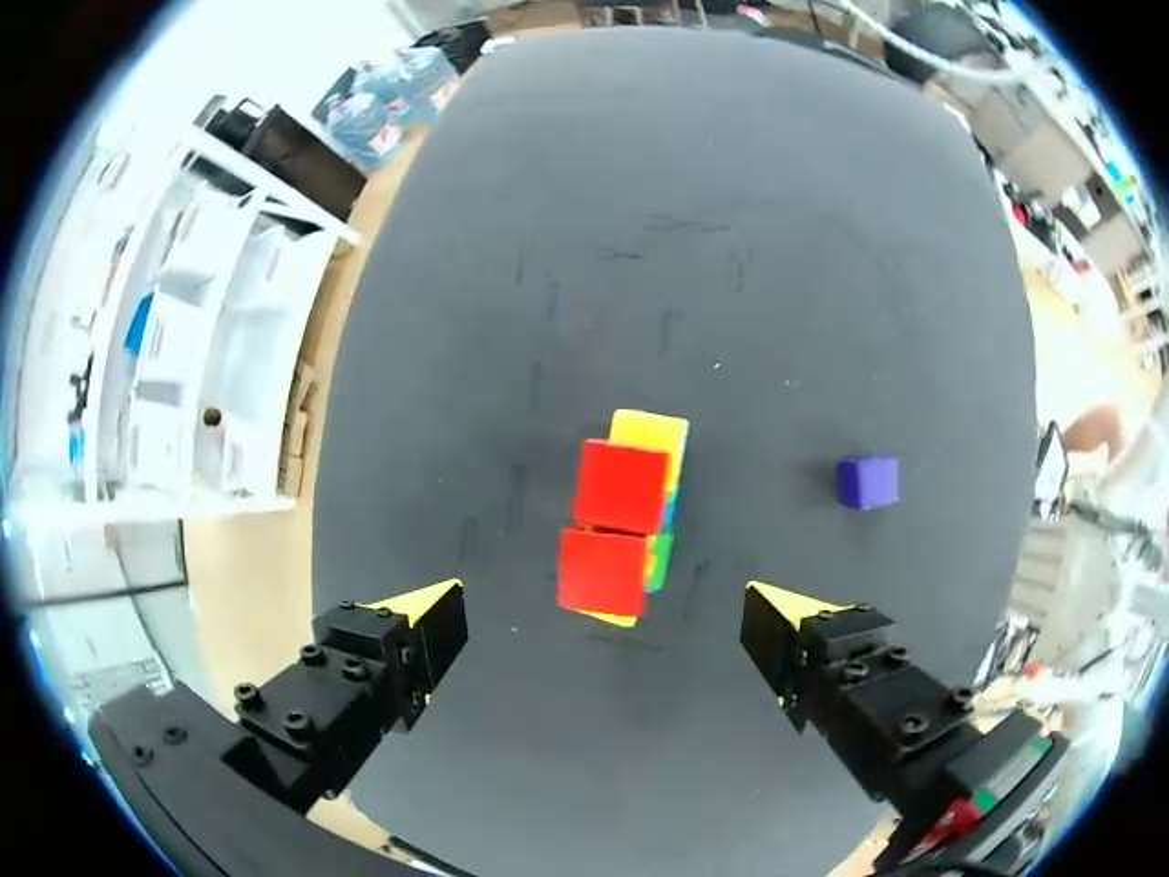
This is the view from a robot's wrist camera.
If a divider were set up midway between the small purple cube @ (x=866, y=479) and the red cube @ (x=618, y=479), which compartment would the small purple cube @ (x=866, y=479) end up in, from the camera's view: left or right?
right

If the gripper always grabs whichever remaining object is closest to the camera, would it grab the small purple cube @ (x=866, y=479) earlier than the red cube @ (x=618, y=479)?
no

If the red cube @ (x=618, y=479) is to end up where the small purple cube @ (x=866, y=479) is now, must it go left or right in the camera view?
right

